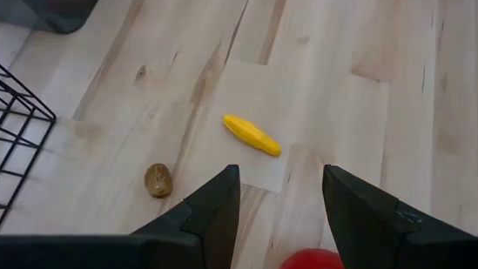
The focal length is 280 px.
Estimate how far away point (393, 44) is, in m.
0.314
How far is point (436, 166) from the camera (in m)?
0.264
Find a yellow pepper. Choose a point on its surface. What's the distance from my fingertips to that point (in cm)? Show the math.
Where the fingertips would meet: at (282, 176), depth ~ 11.0 cm
Yellow pepper: at (252, 135), depth ~ 26.0 cm
Forward = object depth - fingertip depth = 26.0 - 11.0 = 15.0 cm
Right of the fingertips ~ -1.4 cm
Down from the fingertips ~ -1.2 cm
Straight-line distance = sqrt(forward**2 + right**2 + down**2) = sqrt(15.0**2 + (-1.4)**2 + (-1.2)**2) = 15.1 cm
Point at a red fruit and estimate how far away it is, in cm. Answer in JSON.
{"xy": [313, 266], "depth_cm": 19.7}
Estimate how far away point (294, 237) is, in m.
0.242
